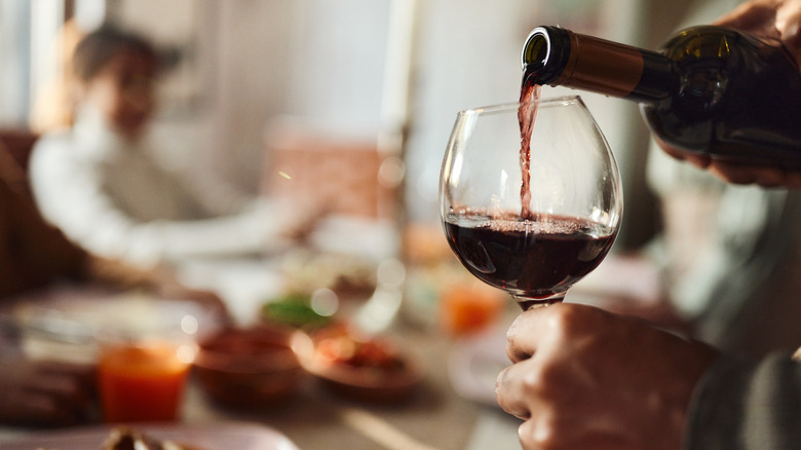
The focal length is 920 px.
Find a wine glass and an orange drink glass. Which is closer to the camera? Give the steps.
Wine glass: at (536, 210), depth ≈ 60.1 cm
Orange drink glass: at (143, 380), depth ≈ 79.6 cm
Comparison: 60.1 < 79.6
Closer: wine glass
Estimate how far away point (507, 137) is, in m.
0.612
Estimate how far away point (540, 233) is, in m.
0.601
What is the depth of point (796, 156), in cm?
68.5
